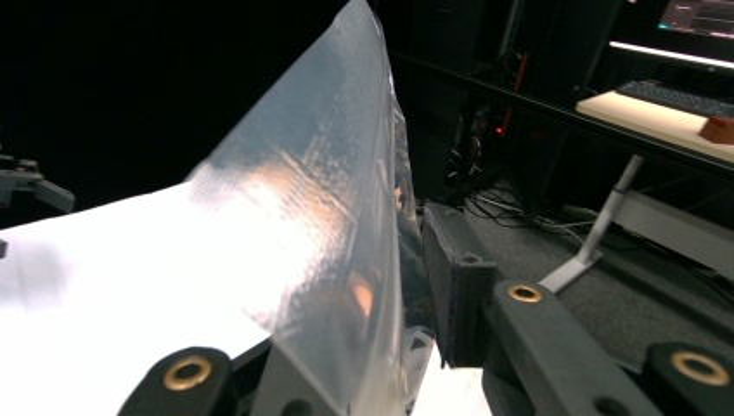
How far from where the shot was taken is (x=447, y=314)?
8.3cm

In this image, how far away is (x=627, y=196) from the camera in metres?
1.383

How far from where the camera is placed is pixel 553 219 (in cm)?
183.2

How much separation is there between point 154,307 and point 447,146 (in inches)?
55.84

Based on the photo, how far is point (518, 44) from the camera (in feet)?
5.746

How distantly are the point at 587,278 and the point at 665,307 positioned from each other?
11.13 inches

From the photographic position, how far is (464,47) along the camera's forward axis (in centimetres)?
139.6

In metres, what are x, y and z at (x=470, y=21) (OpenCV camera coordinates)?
(0.372, -0.667, 1.344)

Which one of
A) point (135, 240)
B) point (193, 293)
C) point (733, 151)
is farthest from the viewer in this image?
point (733, 151)

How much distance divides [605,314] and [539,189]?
558 mm

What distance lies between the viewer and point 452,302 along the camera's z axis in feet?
0.264

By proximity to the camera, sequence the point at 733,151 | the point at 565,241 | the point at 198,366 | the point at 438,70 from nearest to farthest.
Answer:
the point at 198,366
the point at 733,151
the point at 438,70
the point at 565,241

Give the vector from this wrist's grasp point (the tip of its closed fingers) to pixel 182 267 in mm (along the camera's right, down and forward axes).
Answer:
(-252, 73, 383)

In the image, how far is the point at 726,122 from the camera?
86.1cm

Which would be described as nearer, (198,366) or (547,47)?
(198,366)

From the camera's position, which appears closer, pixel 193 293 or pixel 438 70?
pixel 193 293

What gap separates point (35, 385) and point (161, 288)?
142 millimetres

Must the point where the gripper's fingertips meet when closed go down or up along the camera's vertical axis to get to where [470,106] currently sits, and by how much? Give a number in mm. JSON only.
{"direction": "up", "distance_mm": 470}

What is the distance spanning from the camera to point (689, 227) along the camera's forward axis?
128.4cm

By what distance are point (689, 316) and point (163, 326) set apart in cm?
179.3

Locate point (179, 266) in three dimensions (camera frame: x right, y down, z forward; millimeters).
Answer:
(-248, 77, 497)

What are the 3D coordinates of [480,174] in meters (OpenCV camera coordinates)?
(0.595, -0.174, 1.964)

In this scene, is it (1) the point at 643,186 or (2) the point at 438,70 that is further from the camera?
(1) the point at 643,186

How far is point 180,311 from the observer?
0.439 meters

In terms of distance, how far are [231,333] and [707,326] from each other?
1.747 meters

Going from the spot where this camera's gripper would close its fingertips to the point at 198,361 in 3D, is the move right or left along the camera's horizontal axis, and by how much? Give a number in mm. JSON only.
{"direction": "left", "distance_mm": 37}

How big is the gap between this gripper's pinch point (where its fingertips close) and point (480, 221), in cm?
178.2
